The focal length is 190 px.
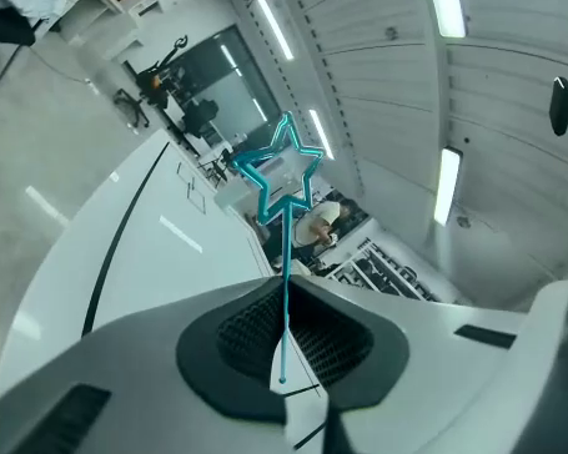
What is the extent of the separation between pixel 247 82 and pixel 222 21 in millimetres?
1614

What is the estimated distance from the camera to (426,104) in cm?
150.5

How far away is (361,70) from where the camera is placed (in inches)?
73.84

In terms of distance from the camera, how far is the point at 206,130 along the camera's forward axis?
13.640ft

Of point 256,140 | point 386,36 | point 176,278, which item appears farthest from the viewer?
point 256,140

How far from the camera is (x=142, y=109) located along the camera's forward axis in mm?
2336

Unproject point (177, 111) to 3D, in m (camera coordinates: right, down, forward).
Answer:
(-2.462, -2.542, 3.424)

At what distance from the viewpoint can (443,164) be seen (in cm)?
151.9

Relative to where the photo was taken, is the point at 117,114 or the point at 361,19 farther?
the point at 117,114

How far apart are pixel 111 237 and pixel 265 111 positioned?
5.31m

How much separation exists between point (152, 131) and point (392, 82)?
355.1 cm

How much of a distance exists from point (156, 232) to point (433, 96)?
86.95 inches

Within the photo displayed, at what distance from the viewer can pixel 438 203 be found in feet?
6.48

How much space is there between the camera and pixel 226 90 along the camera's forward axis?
3.74 metres

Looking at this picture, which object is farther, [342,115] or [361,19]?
[342,115]

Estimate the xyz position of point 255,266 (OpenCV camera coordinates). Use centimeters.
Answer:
(-9.3, 13.0, 62.0)

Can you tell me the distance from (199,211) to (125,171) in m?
0.23

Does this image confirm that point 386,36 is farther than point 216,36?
No

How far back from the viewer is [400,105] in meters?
1.83

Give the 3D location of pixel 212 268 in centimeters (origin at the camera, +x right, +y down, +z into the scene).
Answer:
(-14.0, 8.6, 36.9)

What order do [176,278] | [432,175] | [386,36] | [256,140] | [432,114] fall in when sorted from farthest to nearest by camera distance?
[256,140] > [432,175] > [432,114] > [386,36] > [176,278]

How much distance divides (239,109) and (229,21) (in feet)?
7.14

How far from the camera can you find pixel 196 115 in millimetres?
3399
